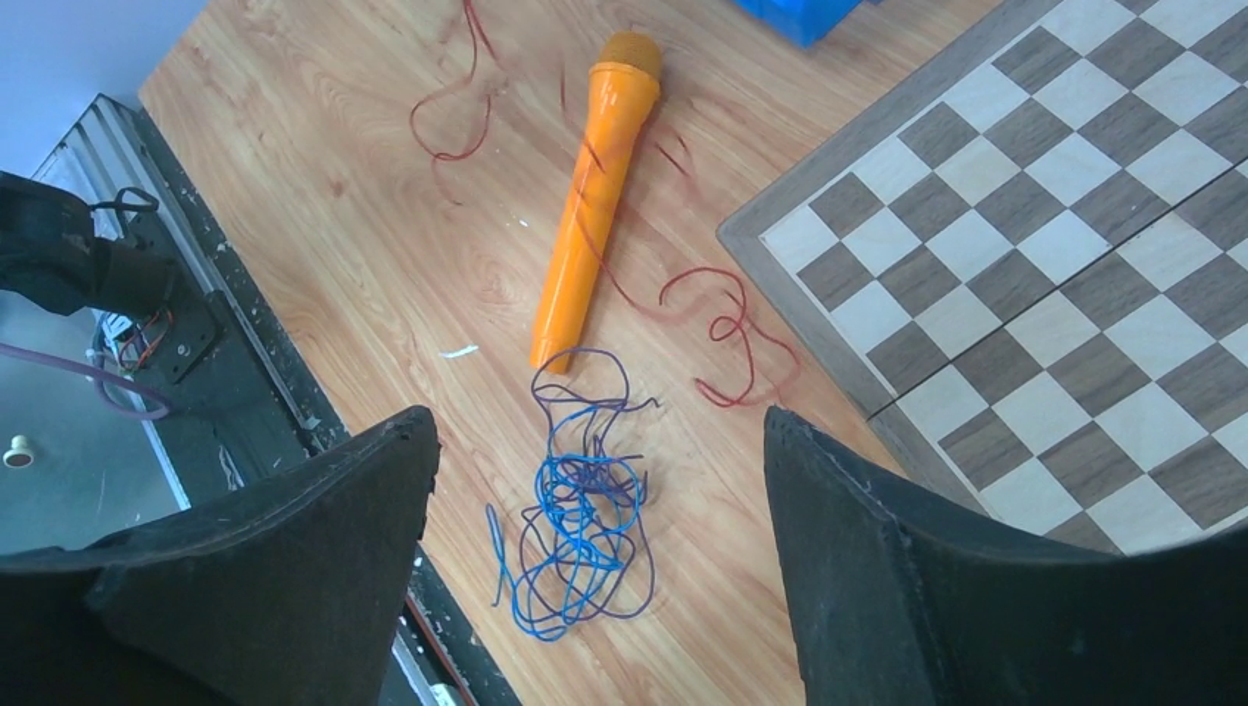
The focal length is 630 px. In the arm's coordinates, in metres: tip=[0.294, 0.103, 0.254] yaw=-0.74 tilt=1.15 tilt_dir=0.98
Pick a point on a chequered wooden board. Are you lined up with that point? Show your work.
Chequered wooden board: pixel (1030, 249)
Going straight down, the gripper lands at: (745, 477)
Error right in the picture ≈ 0.156 m
Error up in the picture ≈ 0.109 m
Picture right, in the arm's axes = (cos(yaw), sin(yaw)) = (cos(-0.74), sin(-0.74)) = (0.738, -0.674)
Picture up, in the arm's axes = (-sin(yaw), cos(yaw)) = (0.674, 0.738)
Move = error right · picture right + error up · picture up = 0.156 · (0.738, -0.674) + 0.109 · (0.674, 0.738) = (0.189, -0.025) m
Target = tip + move = (0.294, 0.103) + (0.189, -0.025) = (0.483, 0.078) m
Length of the move = √(0.189² + (-0.025)²) = 0.191 m
Lined up (within 0.02 m)? 0.191 ≥ 0.02, so no
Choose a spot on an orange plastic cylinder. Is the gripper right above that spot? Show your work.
Orange plastic cylinder: pixel (587, 219)
Going straight down, the gripper lands at: (745, 477)
Error right in the picture ≈ -0.088 m
Error up in the picture ≈ 0.166 m
Picture right, in the arm's axes = (cos(yaw), sin(yaw)) = (cos(-0.74), sin(-0.74)) = (0.738, -0.674)
Picture up, in the arm's axes = (-sin(yaw), cos(yaw)) = (0.674, 0.738)
Move = error right · picture right + error up · picture up = -0.088 · (0.738, -0.674) + 0.166 · (0.674, 0.738) = (0.047, 0.182) m
Target = tip + move = (0.294, 0.103) + (0.047, 0.182) = (0.341, 0.285) m
Length of the move = √(0.047² + 0.182²) = 0.188 m
Lined up (within 0.02 m)? 0.188 ≥ 0.02, so no
